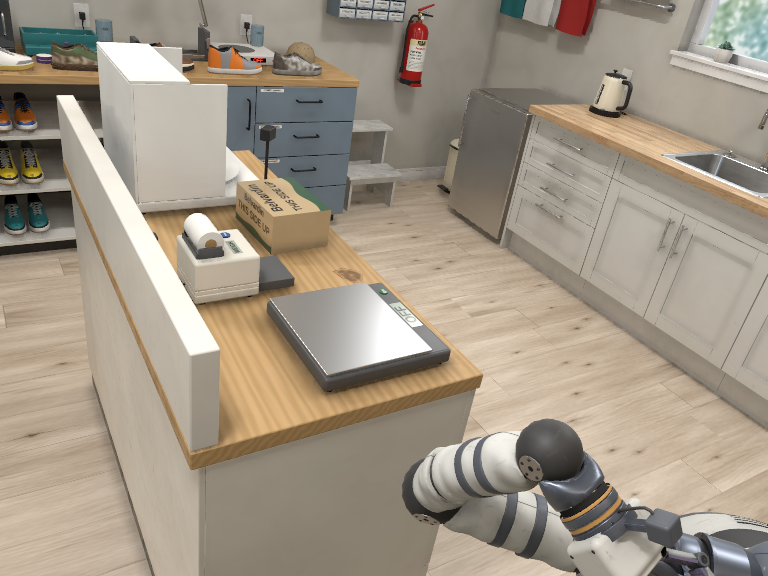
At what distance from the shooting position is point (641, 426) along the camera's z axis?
2.75 metres

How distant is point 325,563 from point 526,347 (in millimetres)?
1938

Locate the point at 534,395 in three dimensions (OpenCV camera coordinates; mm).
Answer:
(657, 470, 2836)

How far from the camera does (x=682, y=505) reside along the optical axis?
7.826ft

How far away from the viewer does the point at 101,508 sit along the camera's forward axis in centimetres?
201.8

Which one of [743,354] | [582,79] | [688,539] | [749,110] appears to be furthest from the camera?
[582,79]

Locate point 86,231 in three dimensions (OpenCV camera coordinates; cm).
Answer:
(-88.8, -16.9, 193.8)

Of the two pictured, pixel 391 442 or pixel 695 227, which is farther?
pixel 695 227

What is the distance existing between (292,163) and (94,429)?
190.5 cm

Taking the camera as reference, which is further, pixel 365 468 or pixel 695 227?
pixel 695 227

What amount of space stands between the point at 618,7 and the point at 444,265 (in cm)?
182.6

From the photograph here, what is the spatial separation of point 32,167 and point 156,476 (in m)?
2.26

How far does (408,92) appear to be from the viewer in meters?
4.58

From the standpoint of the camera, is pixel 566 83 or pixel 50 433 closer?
pixel 50 433

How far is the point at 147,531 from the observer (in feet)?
5.77

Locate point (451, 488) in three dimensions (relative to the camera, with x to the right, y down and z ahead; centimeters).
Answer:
(8.1, 24.0, 77.7)

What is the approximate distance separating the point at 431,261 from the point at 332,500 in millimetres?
2586

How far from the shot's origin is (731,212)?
280.8 cm

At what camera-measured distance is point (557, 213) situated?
3.66 metres

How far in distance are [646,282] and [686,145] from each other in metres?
0.77

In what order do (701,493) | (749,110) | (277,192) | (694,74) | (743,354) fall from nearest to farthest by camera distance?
(277,192) → (701,493) → (743,354) → (749,110) → (694,74)

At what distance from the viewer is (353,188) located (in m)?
4.65

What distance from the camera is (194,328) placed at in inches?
40.60
